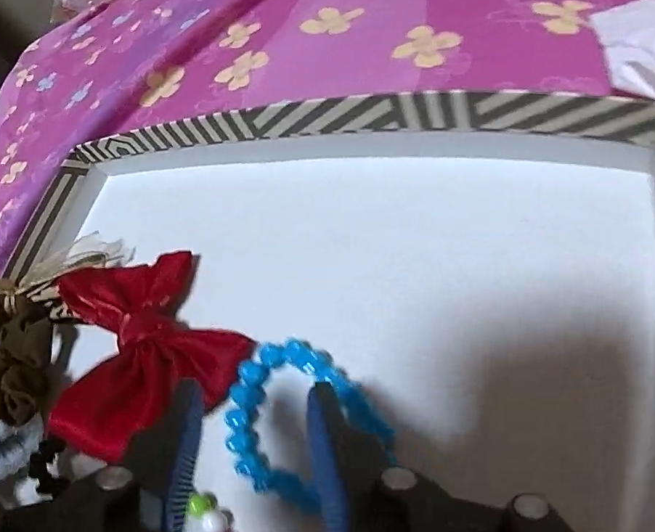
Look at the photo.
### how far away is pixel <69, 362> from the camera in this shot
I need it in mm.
210

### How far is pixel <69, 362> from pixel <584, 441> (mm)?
242

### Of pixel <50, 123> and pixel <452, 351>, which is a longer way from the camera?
pixel <50, 123>

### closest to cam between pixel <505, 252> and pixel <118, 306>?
pixel <505, 252>

